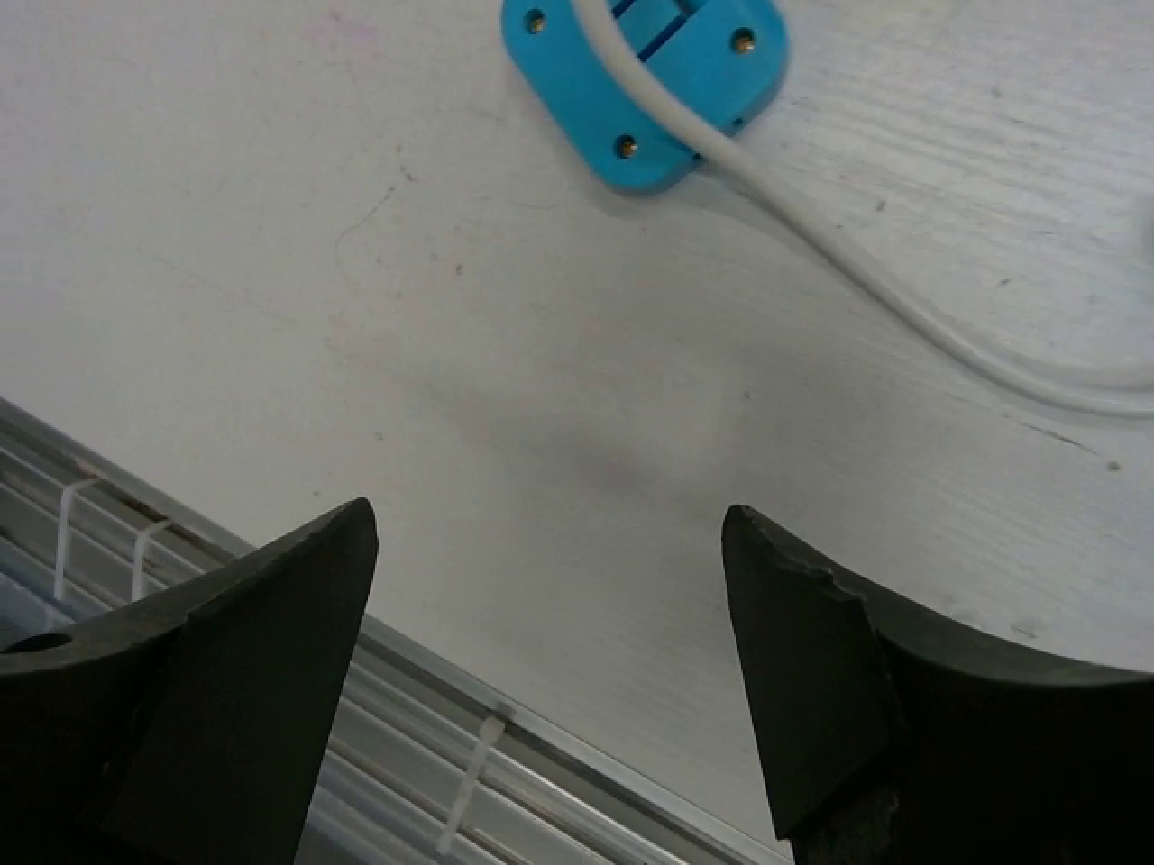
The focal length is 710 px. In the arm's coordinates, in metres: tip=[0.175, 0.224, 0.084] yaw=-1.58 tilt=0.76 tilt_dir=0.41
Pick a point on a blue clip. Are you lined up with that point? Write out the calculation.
Blue clip: at (693, 80)
Spot straight below the gripper: (640, 454)
Gap right in the picture ≈ 0.016 m
Gap up in the picture ≈ 0.097 m
Picture right, in the arm's axes = (cos(yaw), sin(yaw)) = (cos(-1.58), sin(-1.58)) = (-0.009, -1.000)
Picture up, in the arm's axes = (-sin(yaw), cos(yaw)) = (1.000, -0.009)
Move = gap right × picture right + gap up × picture up = 0.016 × (-0.009, -1.000) + 0.097 × (1.000, -0.009) = (0.097, -0.017) m
Target = tip + move = (0.175, 0.224) + (0.097, -0.017) = (0.272, 0.207) m
Distance to move = √(0.097² + (-0.017)²) = 0.098 m
Lined up (within 0.02 m)? 0.098 ≥ 0.02, so no
